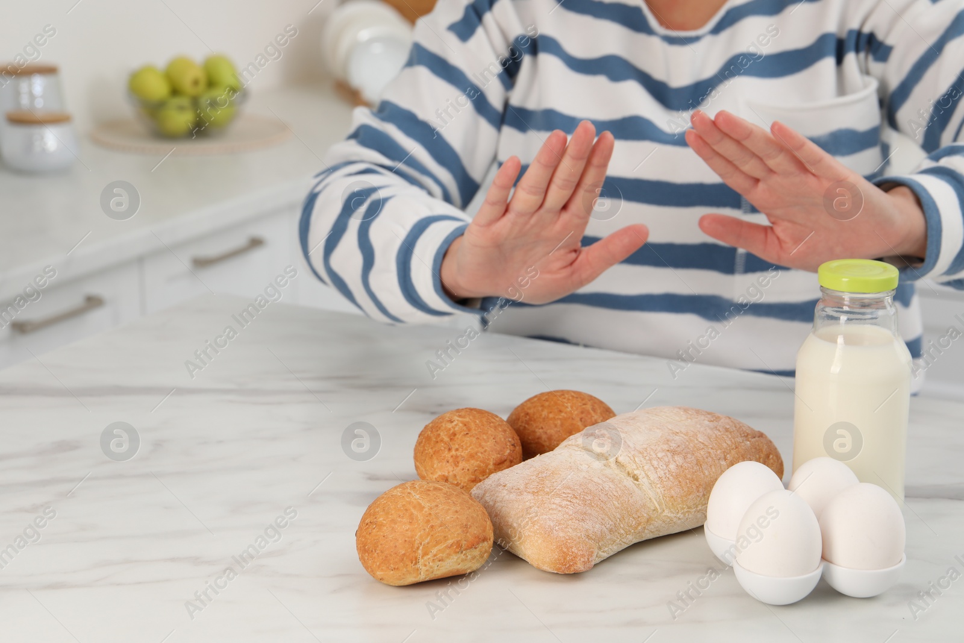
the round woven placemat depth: 2.42 metres
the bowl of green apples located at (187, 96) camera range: 2.42 metres
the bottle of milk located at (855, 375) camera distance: 1.10 metres
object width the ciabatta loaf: 0.09 metres
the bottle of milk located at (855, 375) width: 0.09 metres
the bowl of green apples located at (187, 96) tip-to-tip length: 0.20 metres
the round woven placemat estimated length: 0.34 metres
